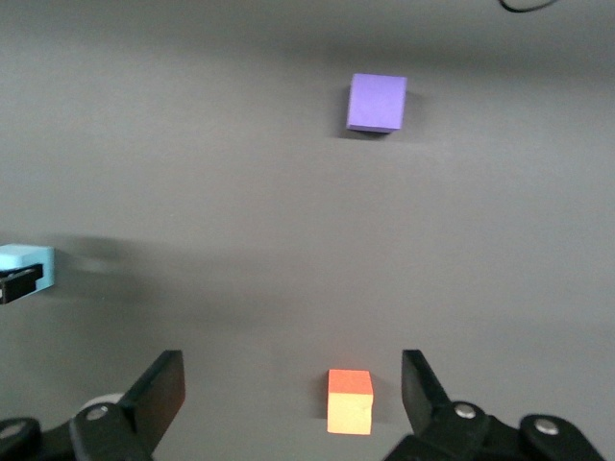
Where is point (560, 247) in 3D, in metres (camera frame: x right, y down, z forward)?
(0.355, 0.022, 0.523)

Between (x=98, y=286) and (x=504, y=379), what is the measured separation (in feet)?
2.077

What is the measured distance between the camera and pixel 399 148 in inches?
20.05

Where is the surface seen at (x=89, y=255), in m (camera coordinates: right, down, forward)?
(-0.331, 0.036, 0.555)

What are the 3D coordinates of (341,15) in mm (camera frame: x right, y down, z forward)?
(41, -283, 484)

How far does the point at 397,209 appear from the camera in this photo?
0.524m

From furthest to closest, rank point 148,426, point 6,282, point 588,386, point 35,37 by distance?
point 588,386 > point 35,37 > point 6,282 > point 148,426

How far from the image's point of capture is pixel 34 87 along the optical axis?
1.692 ft

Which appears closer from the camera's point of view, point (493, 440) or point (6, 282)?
point (493, 440)

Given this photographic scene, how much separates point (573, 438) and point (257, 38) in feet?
1.720

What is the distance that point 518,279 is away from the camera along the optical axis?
533mm

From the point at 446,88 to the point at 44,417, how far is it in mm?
800

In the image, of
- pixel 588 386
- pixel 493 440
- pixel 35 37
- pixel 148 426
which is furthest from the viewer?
pixel 588 386

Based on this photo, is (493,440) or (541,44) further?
(541,44)

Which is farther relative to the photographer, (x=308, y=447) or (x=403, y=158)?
(x=308, y=447)

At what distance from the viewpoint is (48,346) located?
58.3 cm

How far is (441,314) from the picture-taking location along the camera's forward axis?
1.794 feet

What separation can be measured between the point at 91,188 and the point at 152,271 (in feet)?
0.485

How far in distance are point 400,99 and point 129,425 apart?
43.0cm

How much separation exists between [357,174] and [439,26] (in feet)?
0.713

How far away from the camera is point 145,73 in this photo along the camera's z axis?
1.661 ft

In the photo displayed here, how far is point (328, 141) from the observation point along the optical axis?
0.512m

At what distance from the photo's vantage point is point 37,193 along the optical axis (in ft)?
1.779
